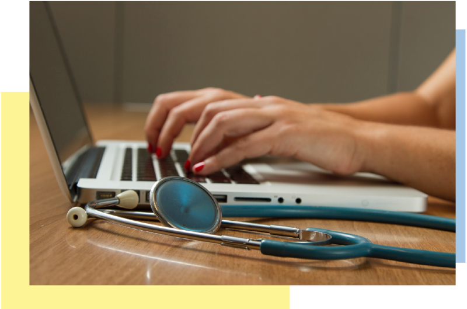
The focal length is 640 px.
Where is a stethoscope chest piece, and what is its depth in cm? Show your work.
Position in the image: (185, 205)
Edge pixels: (150, 189), (220, 222)
Size in the image = √((220 − 150)² + (222 − 189)²) = 77 px
Physical size ≈ 4.2 cm
Depth = focal length × physical size ÷ size in the image = 640 × 4.2 ÷ 77 = 34.9 cm
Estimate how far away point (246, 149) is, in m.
0.482
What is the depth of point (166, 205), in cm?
34.1
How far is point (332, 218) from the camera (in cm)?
39.4
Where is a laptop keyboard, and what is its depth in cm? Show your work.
Position in the image: (173, 171)
Edge pixels: (124, 163), (258, 183)
Size in the image = √((258 − 124)² + (183 − 163)²) = 135 px
Physical size ≈ 10.6 cm
Depth = focal length × physical size ÷ size in the image = 640 × 10.6 ÷ 135 = 50.3 cm
